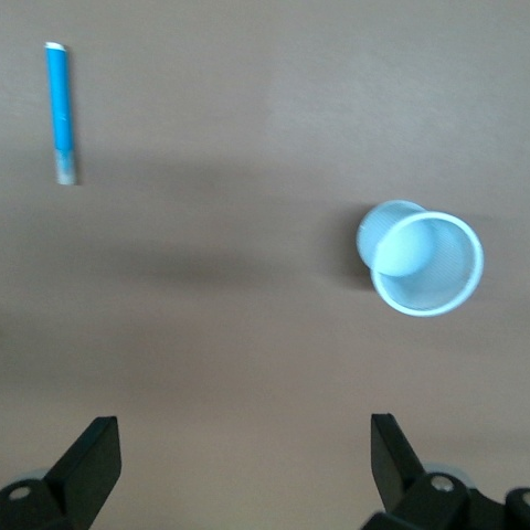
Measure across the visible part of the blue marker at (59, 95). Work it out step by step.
True span ≈ 13.2 cm
Edges: (55, 44), (66, 185)
Span in pixels = √((66 - 55)² + (185 - 44)²) = 141 px
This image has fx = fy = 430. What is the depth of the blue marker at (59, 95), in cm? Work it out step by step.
Depth = focal length × true span / span in pixels = 430 × 13.2 / 141 = 40.3 cm
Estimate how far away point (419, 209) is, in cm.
39.6
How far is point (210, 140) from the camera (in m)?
0.43
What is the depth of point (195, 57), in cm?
40.5
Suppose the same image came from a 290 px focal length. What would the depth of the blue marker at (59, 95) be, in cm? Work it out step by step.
Depth = focal length × true span / span in pixels = 290 × 13.2 / 141 = 27.1 cm
